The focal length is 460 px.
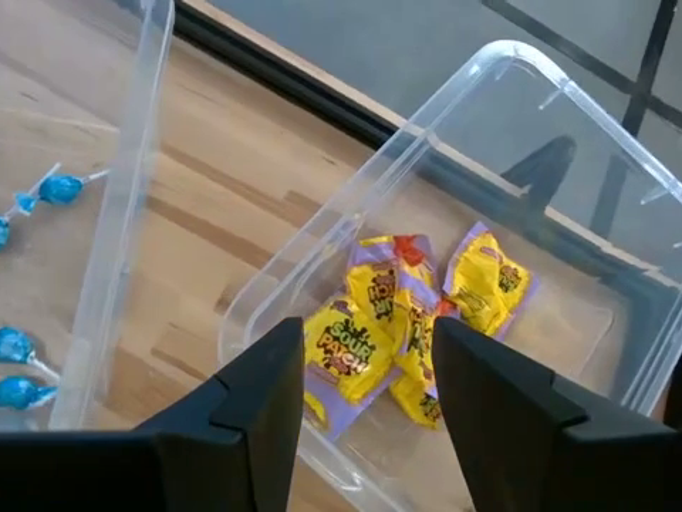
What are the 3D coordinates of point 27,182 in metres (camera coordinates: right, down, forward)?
(-0.226, -0.053, 0.326)

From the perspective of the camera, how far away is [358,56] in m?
1.495

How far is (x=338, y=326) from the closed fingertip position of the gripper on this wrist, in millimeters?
235

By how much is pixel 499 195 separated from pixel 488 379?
1.170 feet

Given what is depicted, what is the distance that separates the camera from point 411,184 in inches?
16.07

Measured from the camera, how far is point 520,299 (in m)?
0.407

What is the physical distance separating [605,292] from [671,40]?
81.85 inches

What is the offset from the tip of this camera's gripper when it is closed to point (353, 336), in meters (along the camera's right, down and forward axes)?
(0.000, 0.040, 0.232)

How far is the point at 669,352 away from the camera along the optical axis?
1.277ft

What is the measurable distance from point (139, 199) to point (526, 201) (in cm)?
31.4

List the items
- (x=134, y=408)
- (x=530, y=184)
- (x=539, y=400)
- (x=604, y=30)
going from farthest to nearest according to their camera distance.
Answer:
1. (x=604, y=30)
2. (x=530, y=184)
3. (x=134, y=408)
4. (x=539, y=400)

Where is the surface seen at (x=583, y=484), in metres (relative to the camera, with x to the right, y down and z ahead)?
(0.028, 0.027, 0.054)

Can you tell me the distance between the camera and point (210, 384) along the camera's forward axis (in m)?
0.070

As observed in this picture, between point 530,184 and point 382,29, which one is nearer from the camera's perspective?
point 530,184

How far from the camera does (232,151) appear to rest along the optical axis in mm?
372

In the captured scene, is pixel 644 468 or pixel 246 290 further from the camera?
pixel 246 290

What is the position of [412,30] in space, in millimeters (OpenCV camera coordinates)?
(244, -770, 1581)

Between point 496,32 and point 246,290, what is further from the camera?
point 496,32

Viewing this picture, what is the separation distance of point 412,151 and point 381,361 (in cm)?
16.6

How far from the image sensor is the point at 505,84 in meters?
0.289

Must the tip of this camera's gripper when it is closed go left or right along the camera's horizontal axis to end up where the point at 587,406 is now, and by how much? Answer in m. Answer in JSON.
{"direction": "right", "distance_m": 0.026}

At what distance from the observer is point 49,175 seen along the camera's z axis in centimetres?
32.9

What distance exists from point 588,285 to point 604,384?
0.292 ft

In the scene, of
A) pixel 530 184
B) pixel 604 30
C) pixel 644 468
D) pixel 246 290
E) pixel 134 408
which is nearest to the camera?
pixel 644 468

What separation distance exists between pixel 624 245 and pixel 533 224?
0.076m

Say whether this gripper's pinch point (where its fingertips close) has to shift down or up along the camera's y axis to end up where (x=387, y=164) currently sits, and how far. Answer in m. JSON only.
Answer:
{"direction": "up", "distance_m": 0.065}

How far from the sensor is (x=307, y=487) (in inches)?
12.83
